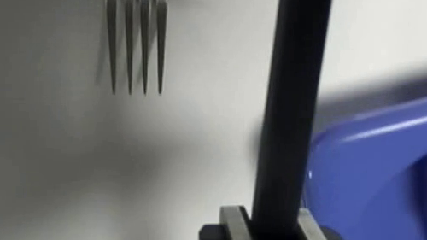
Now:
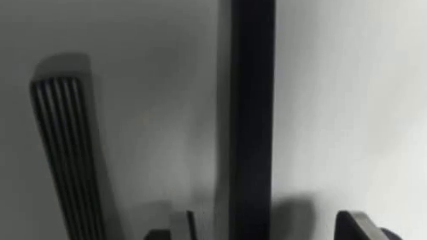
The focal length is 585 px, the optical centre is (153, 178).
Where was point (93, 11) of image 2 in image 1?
out of view
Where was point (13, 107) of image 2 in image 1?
out of view
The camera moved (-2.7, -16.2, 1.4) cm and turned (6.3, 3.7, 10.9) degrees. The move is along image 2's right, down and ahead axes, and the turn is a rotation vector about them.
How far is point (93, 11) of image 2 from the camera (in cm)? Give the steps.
In image 1: out of view, so can't triangulate
Estimated depth ≈ 14.5 cm
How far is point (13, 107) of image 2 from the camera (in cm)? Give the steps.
In image 1: out of view, so can't triangulate
Estimated depth ≈ 15.2 cm
